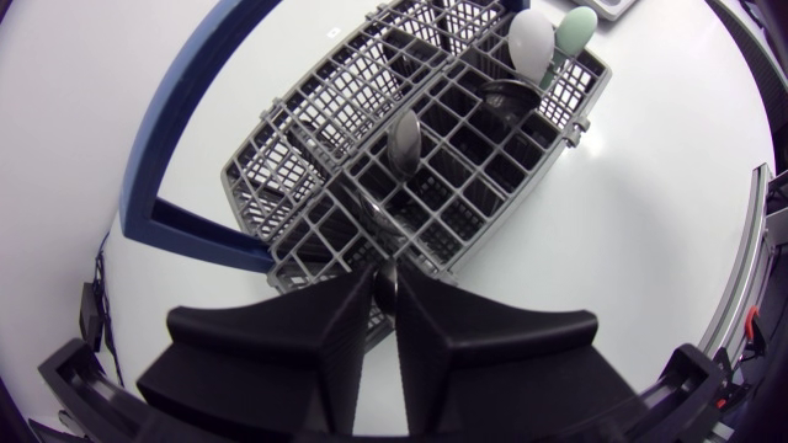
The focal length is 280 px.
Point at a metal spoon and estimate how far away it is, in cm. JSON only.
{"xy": [403, 139], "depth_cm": 11.0}
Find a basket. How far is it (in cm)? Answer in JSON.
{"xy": [494, 185], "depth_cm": 11.5}
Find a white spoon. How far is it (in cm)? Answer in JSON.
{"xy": [531, 36], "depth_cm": 9.8}
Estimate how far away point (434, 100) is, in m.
0.131
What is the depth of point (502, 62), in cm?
13.0
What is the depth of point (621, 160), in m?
0.195
